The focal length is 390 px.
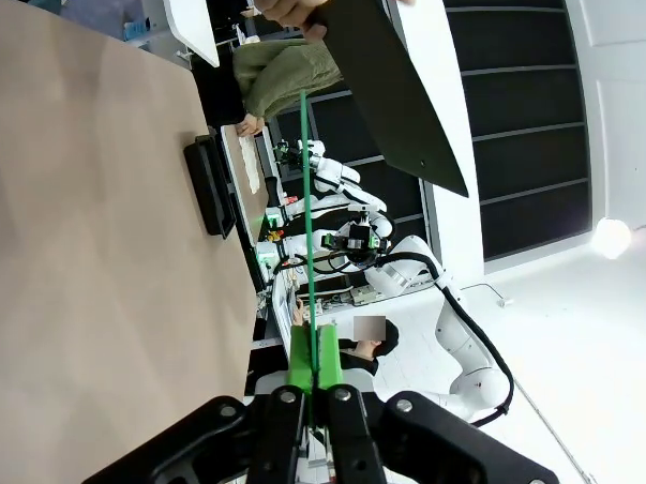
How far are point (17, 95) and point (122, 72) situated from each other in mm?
228

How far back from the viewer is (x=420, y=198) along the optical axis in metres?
5.024

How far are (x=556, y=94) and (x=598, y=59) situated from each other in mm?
904

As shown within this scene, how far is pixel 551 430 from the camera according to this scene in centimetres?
262.7

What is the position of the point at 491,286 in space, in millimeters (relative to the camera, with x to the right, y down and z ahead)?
(2276, 600, 4904)

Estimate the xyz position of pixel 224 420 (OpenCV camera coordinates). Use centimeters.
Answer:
(-2.8, 5.0, 9.9)

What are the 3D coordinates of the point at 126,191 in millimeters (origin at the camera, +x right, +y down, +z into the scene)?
(-213, -55, 383)

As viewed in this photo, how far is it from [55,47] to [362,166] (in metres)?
4.697

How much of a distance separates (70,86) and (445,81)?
4753mm

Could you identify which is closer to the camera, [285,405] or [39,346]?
[285,405]

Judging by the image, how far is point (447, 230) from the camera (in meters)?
4.911

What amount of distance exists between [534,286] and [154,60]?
5.192 m

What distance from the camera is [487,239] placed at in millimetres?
5195

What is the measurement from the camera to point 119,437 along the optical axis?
0.253 metres

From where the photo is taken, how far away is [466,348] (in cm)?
91.8

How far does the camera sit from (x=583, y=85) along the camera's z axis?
4.637 meters

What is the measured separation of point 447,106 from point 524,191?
177.4cm

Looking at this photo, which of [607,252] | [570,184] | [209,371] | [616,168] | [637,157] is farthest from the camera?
[570,184]

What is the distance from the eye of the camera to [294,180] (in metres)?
4.795

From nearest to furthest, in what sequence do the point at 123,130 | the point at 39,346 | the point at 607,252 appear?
1. the point at 39,346
2. the point at 123,130
3. the point at 607,252

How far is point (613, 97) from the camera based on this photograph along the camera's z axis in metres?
4.093

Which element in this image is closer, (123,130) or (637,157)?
(123,130)

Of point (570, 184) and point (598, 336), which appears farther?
point (570, 184)
